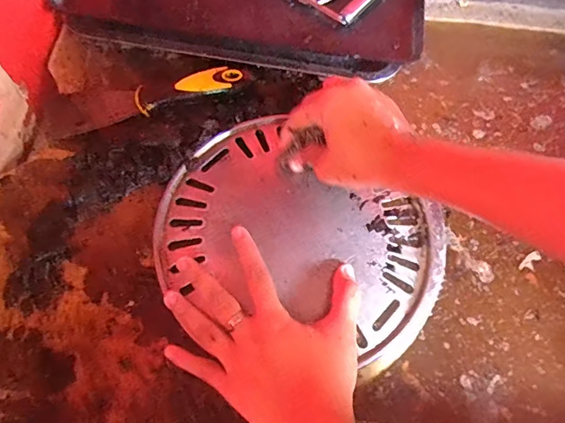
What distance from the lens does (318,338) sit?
1.129 feet

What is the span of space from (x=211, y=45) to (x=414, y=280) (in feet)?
0.988

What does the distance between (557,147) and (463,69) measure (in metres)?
0.150

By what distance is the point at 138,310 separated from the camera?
0.384 meters

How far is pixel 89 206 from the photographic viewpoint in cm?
41.6

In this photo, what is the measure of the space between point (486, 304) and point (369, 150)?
0.247 metres

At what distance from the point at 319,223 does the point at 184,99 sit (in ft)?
0.571

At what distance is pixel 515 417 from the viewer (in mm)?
440

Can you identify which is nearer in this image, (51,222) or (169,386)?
(169,386)

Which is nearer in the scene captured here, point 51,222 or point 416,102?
point 51,222

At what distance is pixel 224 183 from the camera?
0.416 m

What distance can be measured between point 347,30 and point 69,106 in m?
0.292

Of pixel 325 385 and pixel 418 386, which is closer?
pixel 325 385

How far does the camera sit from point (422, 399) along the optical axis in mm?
447

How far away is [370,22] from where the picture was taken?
0.490m

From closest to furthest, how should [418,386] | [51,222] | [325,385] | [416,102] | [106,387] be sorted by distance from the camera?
[325,385]
[106,387]
[51,222]
[418,386]
[416,102]

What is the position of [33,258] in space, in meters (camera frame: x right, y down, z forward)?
(-0.210, 0.040, 0.396)

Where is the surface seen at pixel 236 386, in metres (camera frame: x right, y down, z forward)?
(-0.034, 0.128, 0.342)

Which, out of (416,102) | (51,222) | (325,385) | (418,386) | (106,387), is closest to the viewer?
(325,385)

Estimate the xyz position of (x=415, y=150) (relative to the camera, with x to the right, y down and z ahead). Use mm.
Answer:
(94, -43, 332)

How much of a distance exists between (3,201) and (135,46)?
7.75 inches

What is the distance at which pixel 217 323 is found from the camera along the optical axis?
0.359 m

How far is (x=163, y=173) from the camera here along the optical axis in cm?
42.3
